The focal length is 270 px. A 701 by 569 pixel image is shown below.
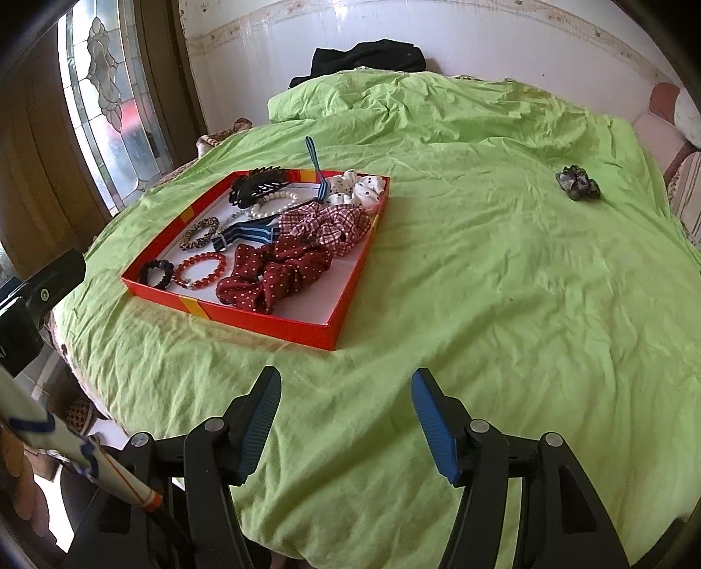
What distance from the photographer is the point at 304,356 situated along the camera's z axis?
19.0 centimetres

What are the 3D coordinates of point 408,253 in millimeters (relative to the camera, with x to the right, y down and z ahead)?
(63, -49, 265)

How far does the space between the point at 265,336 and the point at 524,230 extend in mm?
323

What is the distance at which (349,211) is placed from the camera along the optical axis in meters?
0.25

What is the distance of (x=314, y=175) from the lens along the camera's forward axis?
36.8 centimetres

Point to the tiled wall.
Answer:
(482,34)

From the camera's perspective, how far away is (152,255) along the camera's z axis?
0.28 m

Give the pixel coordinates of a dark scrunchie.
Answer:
(578, 183)

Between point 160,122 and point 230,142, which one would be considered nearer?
point 230,142

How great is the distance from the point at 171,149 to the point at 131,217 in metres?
0.73

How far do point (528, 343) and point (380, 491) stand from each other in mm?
157

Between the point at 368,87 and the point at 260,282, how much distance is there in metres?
0.64

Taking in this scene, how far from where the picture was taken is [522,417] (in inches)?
5.58

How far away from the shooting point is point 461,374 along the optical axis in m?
0.17

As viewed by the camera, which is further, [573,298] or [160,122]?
[160,122]

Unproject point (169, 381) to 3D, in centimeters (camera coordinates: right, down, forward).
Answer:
(-14.3, 6.4, 17.7)

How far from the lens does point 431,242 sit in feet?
0.90

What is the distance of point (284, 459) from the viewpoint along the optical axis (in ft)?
0.46
